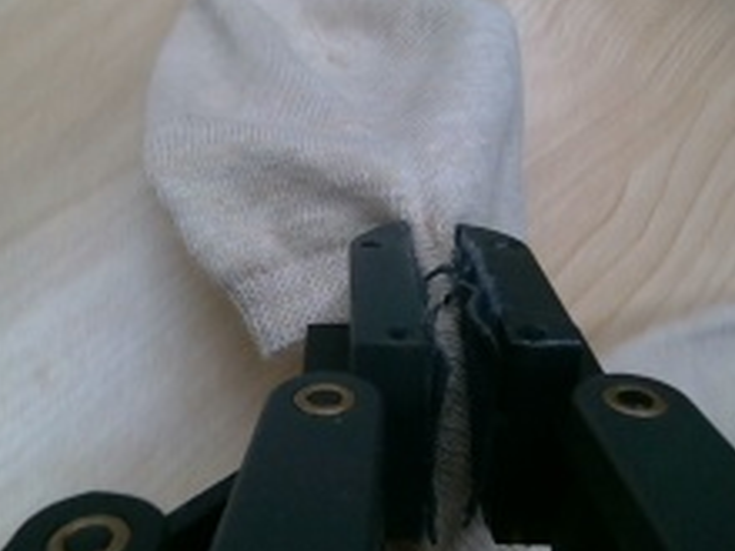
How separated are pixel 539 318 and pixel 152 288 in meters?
0.108

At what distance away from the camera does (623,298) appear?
193 millimetres

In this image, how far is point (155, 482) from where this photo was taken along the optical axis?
155mm

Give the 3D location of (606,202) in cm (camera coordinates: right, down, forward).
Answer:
(6.6, -2.0, 20.1)

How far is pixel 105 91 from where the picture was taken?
0.180 m

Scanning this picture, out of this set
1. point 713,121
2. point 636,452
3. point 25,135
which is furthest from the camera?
point 713,121

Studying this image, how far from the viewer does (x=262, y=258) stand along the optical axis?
0.120 meters

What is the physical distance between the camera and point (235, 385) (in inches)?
6.49

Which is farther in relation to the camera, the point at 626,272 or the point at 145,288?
the point at 626,272

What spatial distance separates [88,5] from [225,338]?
0.095 meters

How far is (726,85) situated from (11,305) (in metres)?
0.210

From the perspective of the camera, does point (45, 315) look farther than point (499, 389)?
Yes

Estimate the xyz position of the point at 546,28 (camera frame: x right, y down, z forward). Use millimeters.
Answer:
(53, -73, 215)

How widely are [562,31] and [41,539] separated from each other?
20.2 cm

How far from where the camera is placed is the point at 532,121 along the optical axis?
0.204 m

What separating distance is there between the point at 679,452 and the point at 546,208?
0.446 ft

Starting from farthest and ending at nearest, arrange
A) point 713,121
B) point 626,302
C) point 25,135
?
point 713,121
point 626,302
point 25,135

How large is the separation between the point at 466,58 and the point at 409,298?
79 millimetres

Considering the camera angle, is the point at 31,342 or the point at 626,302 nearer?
the point at 31,342

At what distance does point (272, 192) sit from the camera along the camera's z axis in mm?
124

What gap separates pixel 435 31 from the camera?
0.155 m

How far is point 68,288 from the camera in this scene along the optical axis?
16.4 cm

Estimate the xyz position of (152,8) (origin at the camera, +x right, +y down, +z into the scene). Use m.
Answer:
(-0.057, -0.070, 0.190)
